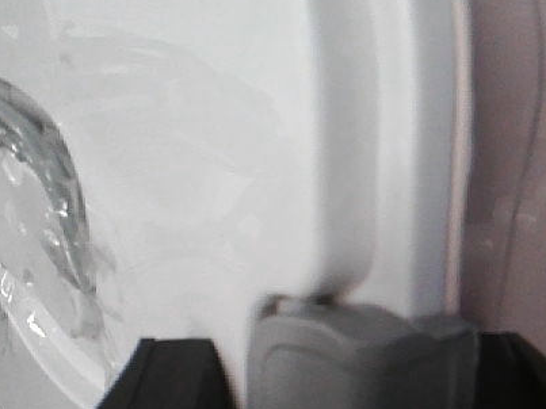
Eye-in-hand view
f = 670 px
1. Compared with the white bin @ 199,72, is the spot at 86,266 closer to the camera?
no
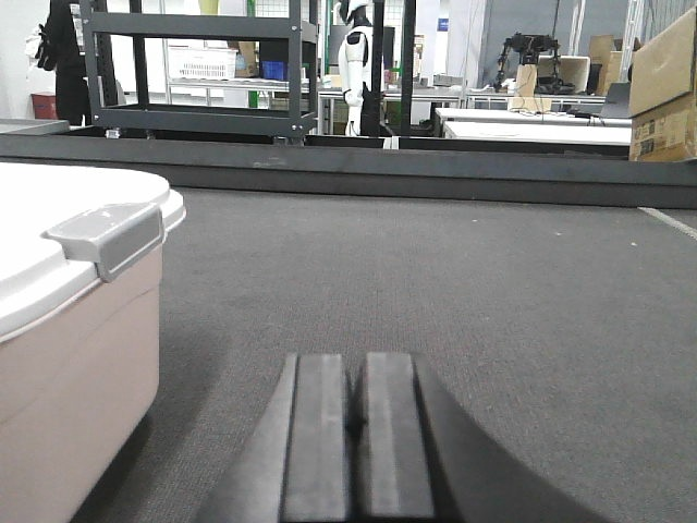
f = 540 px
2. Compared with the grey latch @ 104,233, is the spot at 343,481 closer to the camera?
yes
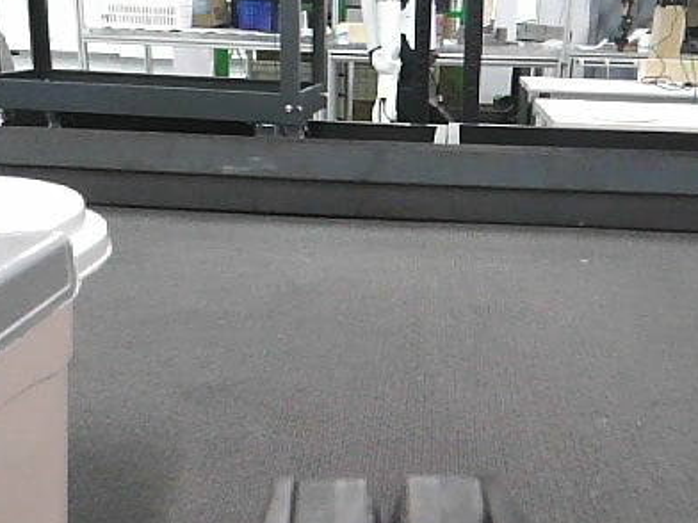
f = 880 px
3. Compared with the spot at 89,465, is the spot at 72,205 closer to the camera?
yes
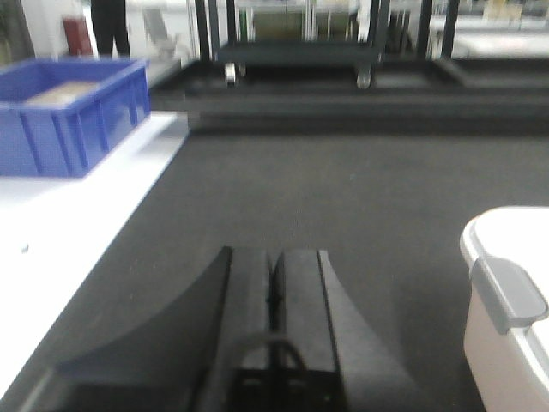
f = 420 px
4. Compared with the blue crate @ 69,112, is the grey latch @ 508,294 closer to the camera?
yes
